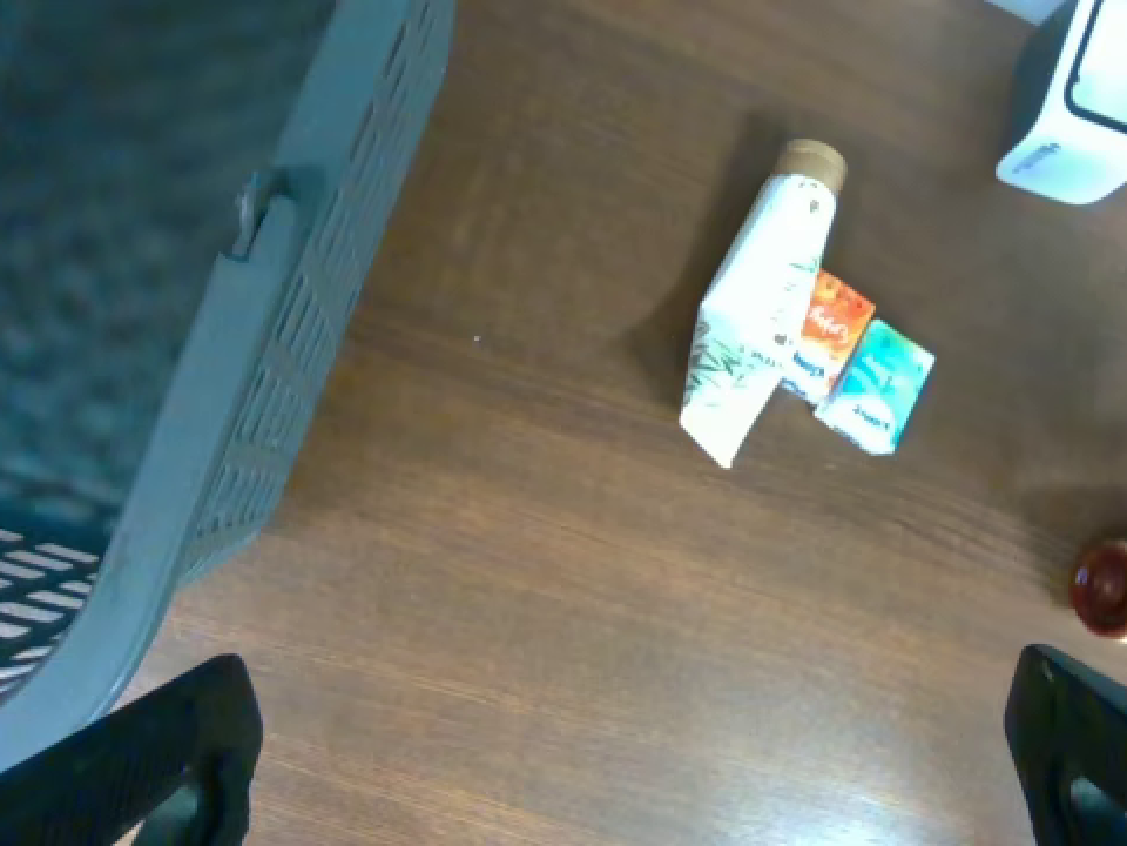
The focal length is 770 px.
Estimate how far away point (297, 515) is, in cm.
43.5
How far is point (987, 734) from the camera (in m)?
0.508
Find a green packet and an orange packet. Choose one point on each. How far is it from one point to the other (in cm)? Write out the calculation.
Green packet: at (867, 407), depth: about 48.8 cm
Orange packet: at (837, 320), depth: about 49.4 cm
Offset in the image plane: about 5.9 cm
Depth offset = 49.4 - 48.8 = 0.6 cm
Total distance = sqrt(offset in the image plane^2 + depth offset^2) = sqrt(5.9^2 + 0.6^2) = 5.9 cm
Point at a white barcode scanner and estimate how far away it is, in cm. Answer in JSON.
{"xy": [1097, 66], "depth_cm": 51.1}
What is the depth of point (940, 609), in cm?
51.2
